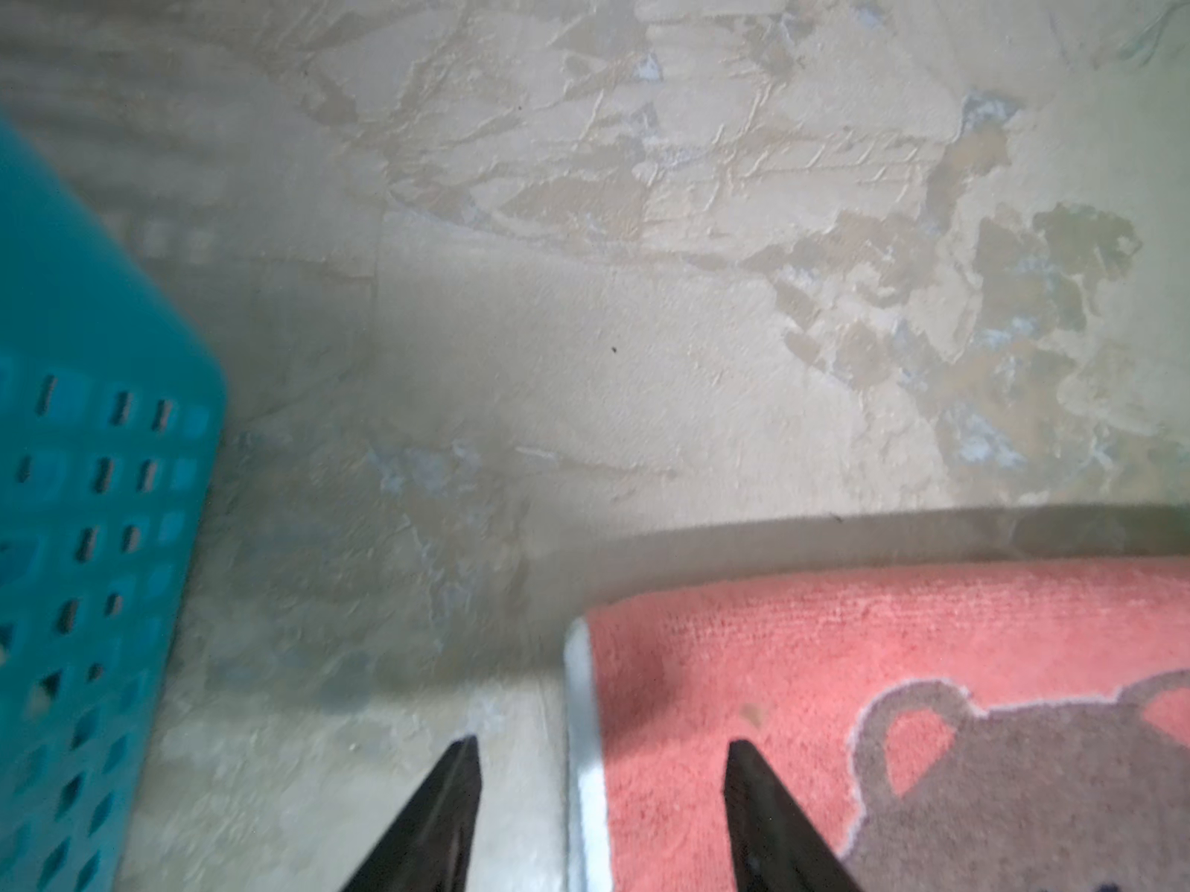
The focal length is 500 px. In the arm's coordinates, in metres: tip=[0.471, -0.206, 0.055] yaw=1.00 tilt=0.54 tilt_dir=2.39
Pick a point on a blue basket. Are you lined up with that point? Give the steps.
Blue basket: at (68, 380)
Going straight down, the gripper lands at: (589, 672)
Error right in the image ≈ -0.077 m
Error up in the image ≈ 0.057 m
Image right, in the arm's axes = (cos(yaw), sin(yaw)) = (cos(1.00), sin(1.00)) = (0.540, 0.841)
Image up, in the arm's axes = (-sin(yaw), cos(yaw)) = (-0.841, 0.540)
Move = error right × image right + error up × image up = -0.077 × (0.540, 0.841) + 0.057 × (-0.841, 0.540) = (-0.090, -0.034) m
Goal = tip + move = (0.471, -0.206) + (-0.090, -0.034) = (0.381, -0.240) m
Distance to move = √((-0.090)² + (-0.034)²) = 0.096 m
Lined up (within 0.02 m)? 0.096 ≥ 0.02, so no
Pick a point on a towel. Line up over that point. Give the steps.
Towel: at (1060, 727)
Going straight down, the gripper lands at: (589, 672)
Error right in the image ≈ 0.131 m
Error up in the image ≈ -0.023 m
Image right, in the arm's axes = (cos(yaw), sin(yaw)) = (cos(1.00), sin(1.00)) = (0.540, 0.841)
Image up, in the arm's axes = (-sin(yaw), cos(yaw)) = (-0.841, 0.540)
Move = error right × image right + error up × image up = 0.131 × (0.540, 0.841) + (-0.023) × (-0.841, 0.540) = (0.090, 0.098) m
Goal = tip + move = (0.471, -0.206) + (0.090, 0.098) = (0.561, -0.108) m
Distance to move = √(0.090² + 0.098²) = 0.133 m
Lined up to begin with (within 0.02 m)? 0.133 ≥ 0.02, so no
